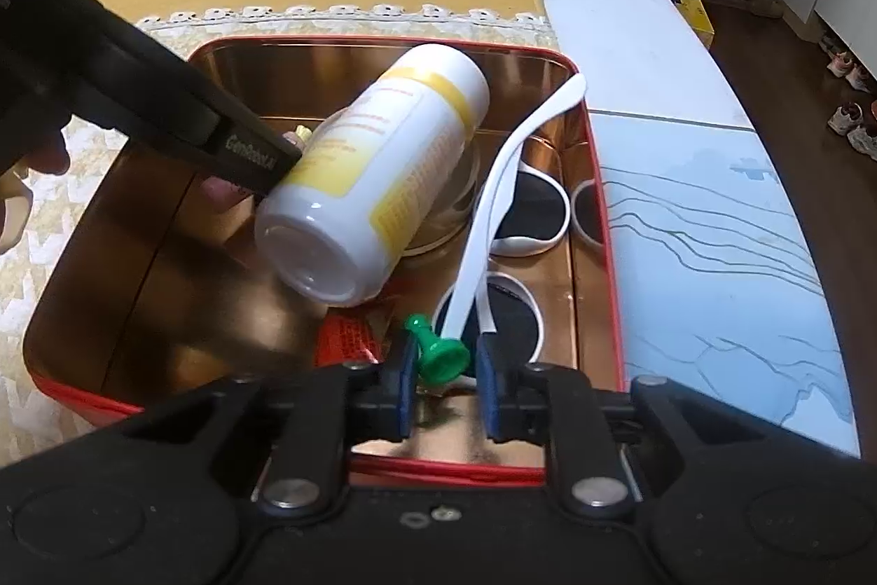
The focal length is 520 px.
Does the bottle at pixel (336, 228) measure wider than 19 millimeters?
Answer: yes
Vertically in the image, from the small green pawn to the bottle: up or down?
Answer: up
